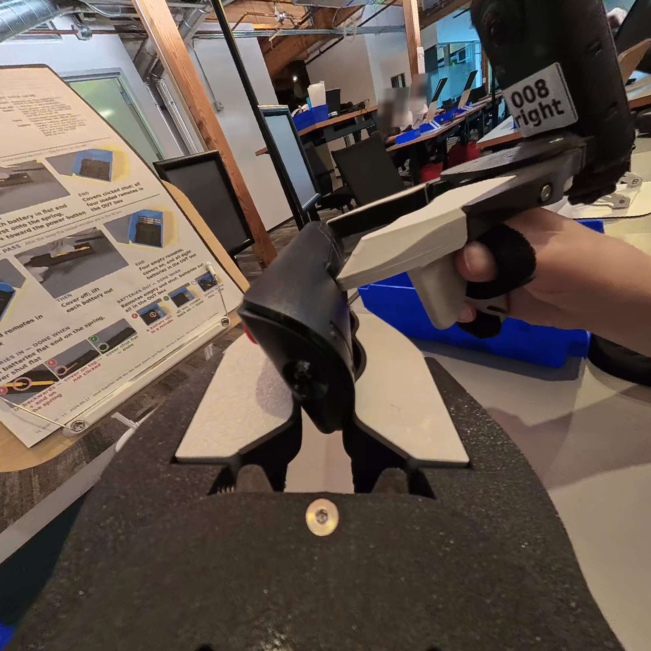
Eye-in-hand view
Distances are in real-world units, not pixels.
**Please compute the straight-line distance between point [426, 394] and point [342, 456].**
27.5 centimeters.

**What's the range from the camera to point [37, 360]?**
28.7 centimeters.

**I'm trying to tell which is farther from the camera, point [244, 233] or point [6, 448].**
Point [244, 233].

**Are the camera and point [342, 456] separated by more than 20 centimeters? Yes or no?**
Yes.

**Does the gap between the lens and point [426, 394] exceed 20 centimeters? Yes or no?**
No.

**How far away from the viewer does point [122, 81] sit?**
303.9 centimeters.

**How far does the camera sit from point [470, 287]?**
14.1 centimeters.

